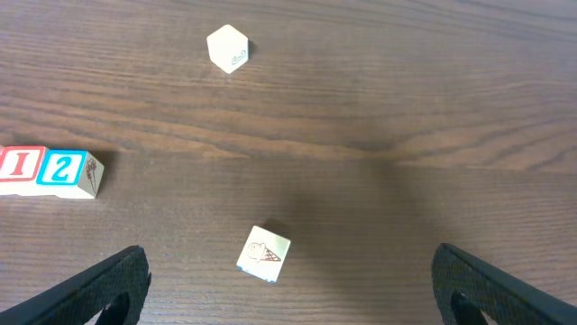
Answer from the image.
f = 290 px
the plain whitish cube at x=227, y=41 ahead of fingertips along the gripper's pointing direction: 24.0 centimeters.
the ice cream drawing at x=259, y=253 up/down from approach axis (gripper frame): 7.4 centimeters down.
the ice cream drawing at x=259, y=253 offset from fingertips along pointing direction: 9.0 centimeters.
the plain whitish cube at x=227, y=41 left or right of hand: Left.
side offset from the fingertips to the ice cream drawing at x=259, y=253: 1.9 centimeters to the left.
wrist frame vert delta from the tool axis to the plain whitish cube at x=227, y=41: 5.9 centimeters up.
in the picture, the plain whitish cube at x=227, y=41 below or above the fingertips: Above.
